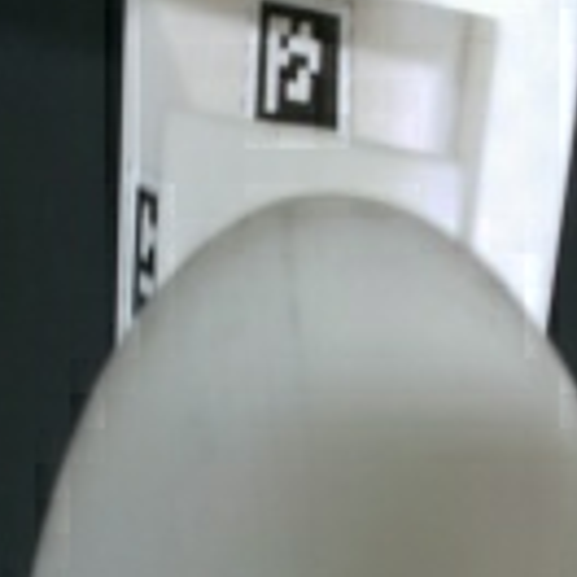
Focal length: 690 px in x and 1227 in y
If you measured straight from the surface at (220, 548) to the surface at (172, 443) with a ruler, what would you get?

0.7 cm

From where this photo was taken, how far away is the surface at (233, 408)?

6.8 cm

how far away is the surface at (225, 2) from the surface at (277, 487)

11.1 cm

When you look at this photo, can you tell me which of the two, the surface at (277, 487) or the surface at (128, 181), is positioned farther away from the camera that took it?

The surface at (128, 181)

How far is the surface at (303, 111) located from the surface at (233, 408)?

10.2 cm

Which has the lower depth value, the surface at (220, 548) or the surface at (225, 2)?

The surface at (220, 548)

